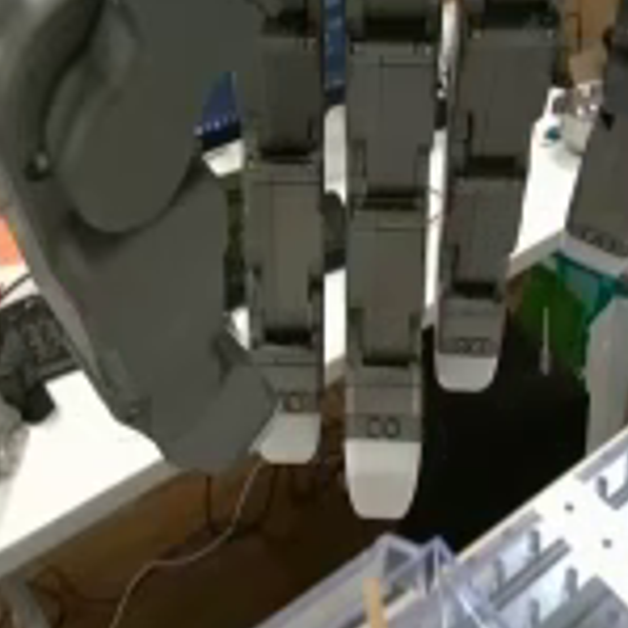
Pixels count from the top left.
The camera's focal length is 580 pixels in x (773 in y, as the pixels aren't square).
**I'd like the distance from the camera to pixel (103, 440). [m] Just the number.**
0.553

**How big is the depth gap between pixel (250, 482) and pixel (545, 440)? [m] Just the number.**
0.728

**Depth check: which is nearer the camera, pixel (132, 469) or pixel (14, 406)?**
pixel (132, 469)

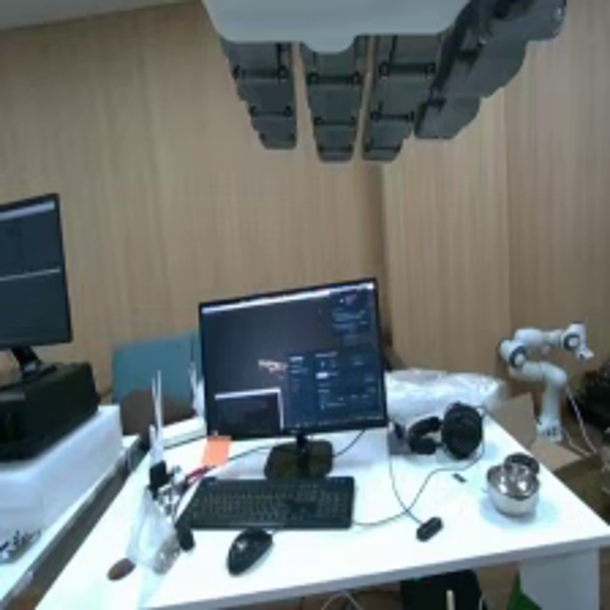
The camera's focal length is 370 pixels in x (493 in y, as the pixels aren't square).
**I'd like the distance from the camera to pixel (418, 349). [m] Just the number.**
2.698

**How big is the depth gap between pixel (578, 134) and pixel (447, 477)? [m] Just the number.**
1.888

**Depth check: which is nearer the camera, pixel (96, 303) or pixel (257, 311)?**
pixel (257, 311)

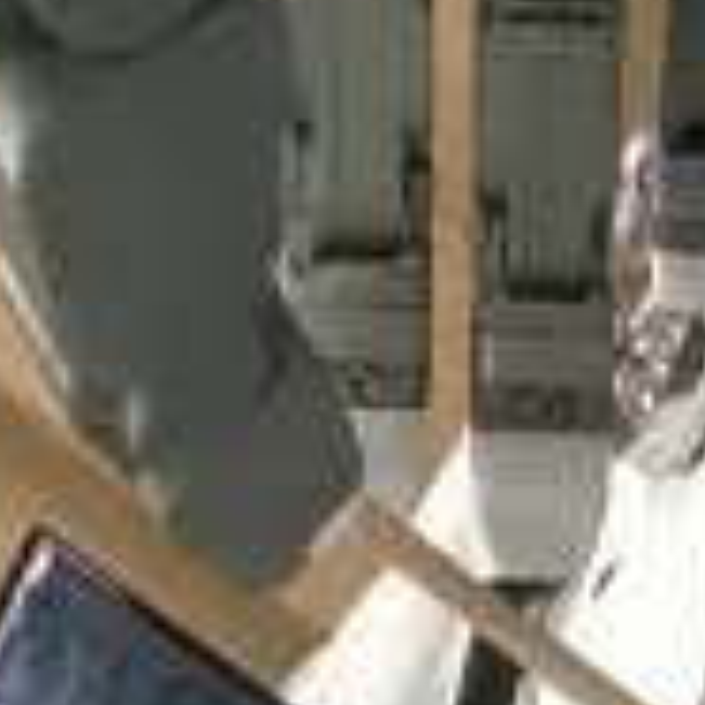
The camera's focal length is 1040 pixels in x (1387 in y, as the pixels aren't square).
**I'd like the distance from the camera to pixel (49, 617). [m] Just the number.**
0.887

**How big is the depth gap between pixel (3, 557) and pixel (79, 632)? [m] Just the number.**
1.820

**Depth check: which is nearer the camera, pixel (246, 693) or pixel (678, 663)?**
pixel (678, 663)

